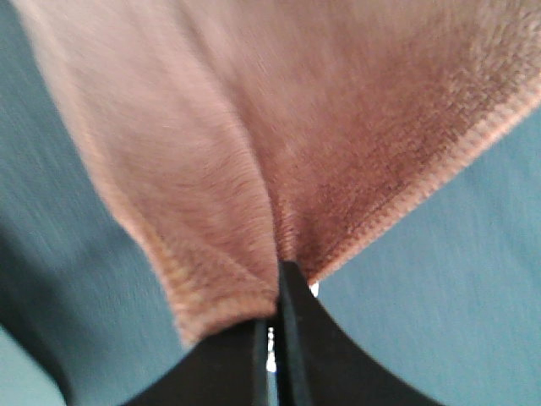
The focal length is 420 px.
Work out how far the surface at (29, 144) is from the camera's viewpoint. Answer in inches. The camera is 7.8 inches from the surface at (29, 144).
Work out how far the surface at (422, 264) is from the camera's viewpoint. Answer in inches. The camera is 8.2 inches from the surface at (422, 264).
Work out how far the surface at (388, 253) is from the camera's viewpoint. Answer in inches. The camera is 8.2 inches from the surface at (388, 253).
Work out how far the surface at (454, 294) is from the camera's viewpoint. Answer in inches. The camera is 8.5 inches from the surface at (454, 294).
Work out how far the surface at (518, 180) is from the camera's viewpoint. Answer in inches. The camera is 7.6 inches from the surface at (518, 180).
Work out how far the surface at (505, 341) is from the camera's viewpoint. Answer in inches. The camera is 8.8 inches from the surface at (505, 341).
